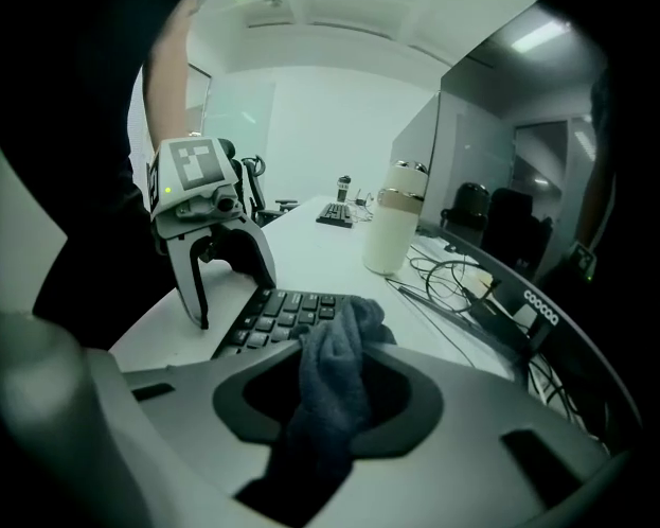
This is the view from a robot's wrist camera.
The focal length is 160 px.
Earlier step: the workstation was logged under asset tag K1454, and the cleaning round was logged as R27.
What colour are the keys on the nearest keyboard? The keys are black.
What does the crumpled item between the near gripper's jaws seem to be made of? It seems to be made of soft fabric.
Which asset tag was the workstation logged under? K1454
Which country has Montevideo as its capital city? Uruguay
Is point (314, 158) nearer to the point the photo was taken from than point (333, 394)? no
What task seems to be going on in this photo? Someone seems to be using grippers to handle a cloth at a desk, perhaps to wipe it down or tidy up.
